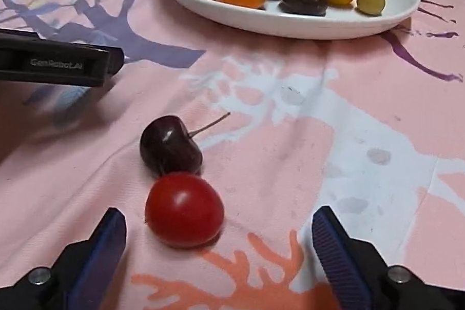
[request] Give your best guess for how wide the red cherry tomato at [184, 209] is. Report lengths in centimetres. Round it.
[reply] Approx. 3 centimetres
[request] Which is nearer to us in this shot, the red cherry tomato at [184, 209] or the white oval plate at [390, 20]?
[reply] The red cherry tomato
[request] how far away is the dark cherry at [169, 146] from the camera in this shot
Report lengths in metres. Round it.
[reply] Approx. 0.14 metres
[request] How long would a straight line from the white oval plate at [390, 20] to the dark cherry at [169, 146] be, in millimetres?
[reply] Approx. 176 millimetres
